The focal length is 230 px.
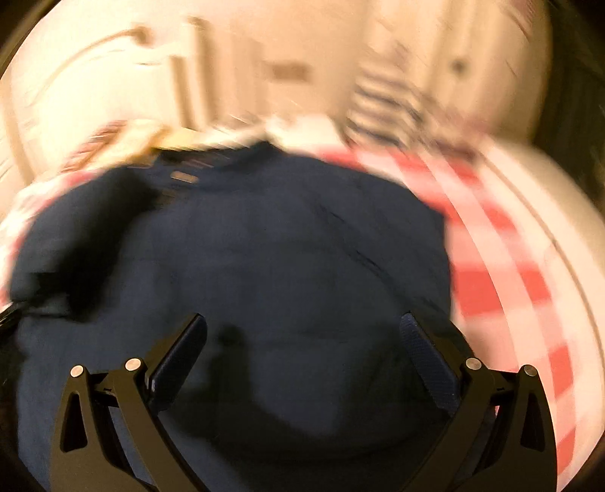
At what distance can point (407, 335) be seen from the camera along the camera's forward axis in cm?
9.9

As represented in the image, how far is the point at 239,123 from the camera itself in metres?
0.833

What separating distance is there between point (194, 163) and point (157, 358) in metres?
0.275

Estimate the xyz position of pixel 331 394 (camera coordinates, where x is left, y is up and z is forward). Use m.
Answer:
(-0.015, -0.074, 0.104)

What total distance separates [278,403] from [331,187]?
19.8 centimetres

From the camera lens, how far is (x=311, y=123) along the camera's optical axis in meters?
0.813

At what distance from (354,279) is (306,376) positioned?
7.5 cm

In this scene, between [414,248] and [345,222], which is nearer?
[414,248]

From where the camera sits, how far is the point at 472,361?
0.061 meters

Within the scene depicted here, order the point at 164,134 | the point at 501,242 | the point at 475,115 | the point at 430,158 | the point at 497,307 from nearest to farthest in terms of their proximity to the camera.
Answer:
the point at 497,307 < the point at 501,242 < the point at 475,115 < the point at 430,158 < the point at 164,134

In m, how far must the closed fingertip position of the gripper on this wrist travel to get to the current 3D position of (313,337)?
0.016

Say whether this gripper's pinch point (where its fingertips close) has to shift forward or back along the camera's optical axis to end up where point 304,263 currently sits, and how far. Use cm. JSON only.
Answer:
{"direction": "forward", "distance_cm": 4.3}

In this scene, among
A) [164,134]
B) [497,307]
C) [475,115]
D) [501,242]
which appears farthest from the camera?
[164,134]

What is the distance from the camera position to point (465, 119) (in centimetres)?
26.9

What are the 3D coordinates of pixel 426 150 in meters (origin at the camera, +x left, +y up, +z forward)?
(-0.225, 0.184, 0.357)

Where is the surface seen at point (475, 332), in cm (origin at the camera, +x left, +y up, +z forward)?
(-14.5, -6.9, 14.9)

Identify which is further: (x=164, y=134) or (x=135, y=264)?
(x=164, y=134)

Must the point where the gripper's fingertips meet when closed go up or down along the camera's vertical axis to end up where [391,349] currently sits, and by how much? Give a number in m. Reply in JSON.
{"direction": "down", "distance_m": 0.021}

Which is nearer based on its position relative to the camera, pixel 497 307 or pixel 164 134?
pixel 497 307

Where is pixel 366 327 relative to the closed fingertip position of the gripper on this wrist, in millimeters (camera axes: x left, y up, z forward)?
(-38, -11, 5)

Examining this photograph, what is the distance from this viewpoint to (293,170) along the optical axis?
25.4cm

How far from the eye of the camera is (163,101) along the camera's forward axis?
736mm

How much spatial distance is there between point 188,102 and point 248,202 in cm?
93.4

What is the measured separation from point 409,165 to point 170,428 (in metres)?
0.407

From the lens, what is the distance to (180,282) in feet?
0.523

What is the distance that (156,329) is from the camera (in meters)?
0.131

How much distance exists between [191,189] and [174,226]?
0.187 feet
